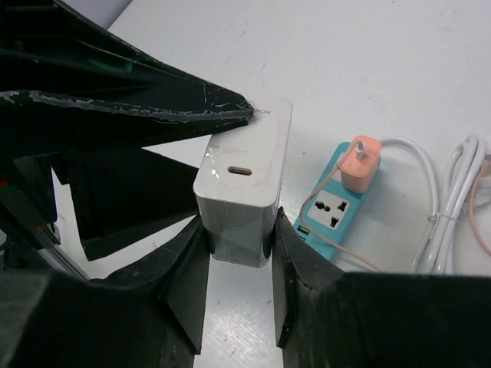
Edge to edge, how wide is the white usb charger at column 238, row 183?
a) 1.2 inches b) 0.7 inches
a)

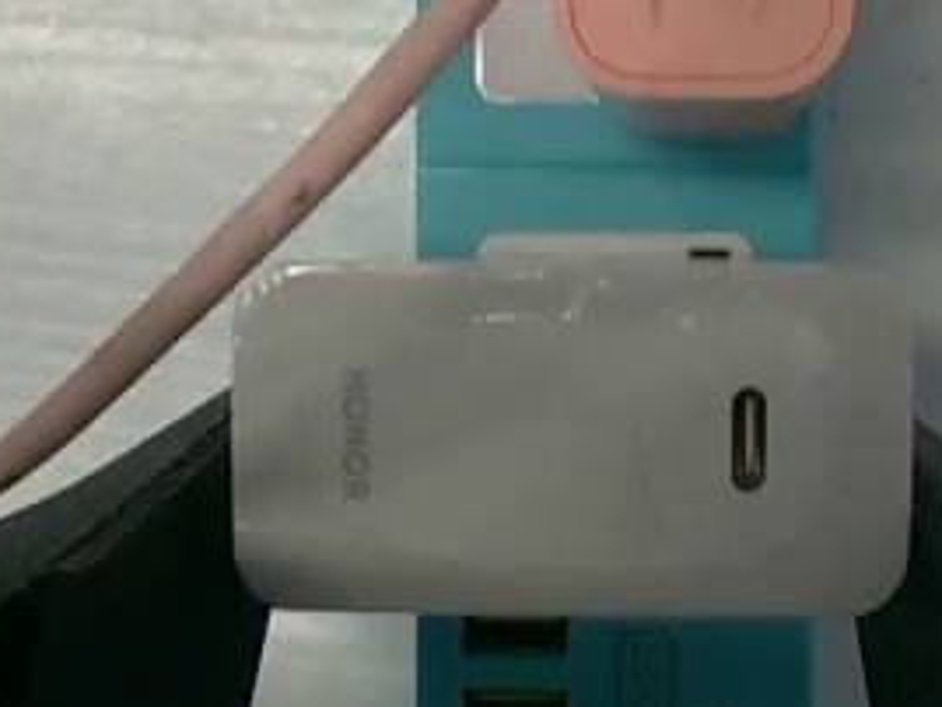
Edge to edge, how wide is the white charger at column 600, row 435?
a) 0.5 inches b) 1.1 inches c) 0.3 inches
b)

